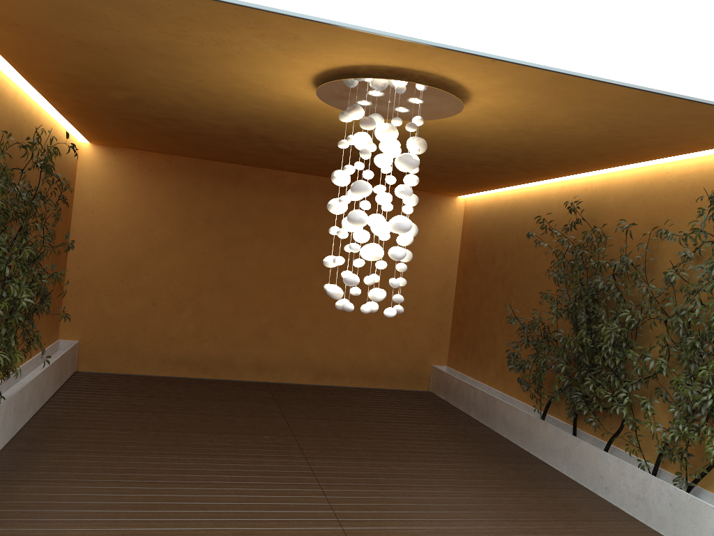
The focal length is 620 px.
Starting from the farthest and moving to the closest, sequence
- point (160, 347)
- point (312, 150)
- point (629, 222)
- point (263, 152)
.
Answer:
point (160, 347)
point (263, 152)
point (312, 150)
point (629, 222)

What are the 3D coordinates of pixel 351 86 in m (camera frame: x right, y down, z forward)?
(-0.04, -1.15, 3.93)

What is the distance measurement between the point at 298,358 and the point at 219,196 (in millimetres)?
2551

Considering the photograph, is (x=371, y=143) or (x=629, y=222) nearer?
(x=371, y=143)

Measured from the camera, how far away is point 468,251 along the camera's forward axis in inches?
361

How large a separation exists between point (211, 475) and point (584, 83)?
3914mm

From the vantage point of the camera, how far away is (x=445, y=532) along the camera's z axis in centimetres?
433

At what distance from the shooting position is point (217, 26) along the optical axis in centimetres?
332

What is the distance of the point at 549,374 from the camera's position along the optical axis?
6.84 metres

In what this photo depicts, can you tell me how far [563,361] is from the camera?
5.82 meters

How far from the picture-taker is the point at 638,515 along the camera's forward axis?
4992mm

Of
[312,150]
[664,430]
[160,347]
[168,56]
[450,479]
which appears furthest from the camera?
[160,347]

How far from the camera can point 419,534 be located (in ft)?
14.0

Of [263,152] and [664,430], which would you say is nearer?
[664,430]

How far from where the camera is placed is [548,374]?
686 centimetres

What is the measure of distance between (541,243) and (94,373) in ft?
19.1

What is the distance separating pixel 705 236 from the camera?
4.52 m

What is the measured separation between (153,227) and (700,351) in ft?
21.7

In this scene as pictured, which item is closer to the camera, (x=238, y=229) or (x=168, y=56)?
(x=168, y=56)

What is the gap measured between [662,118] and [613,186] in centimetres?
204

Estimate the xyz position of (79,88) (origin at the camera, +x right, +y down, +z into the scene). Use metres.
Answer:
(-2.29, -1.48, 5.10)

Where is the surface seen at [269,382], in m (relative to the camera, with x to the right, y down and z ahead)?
(-1.25, 1.62, 8.81)

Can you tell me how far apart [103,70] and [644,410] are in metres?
5.18
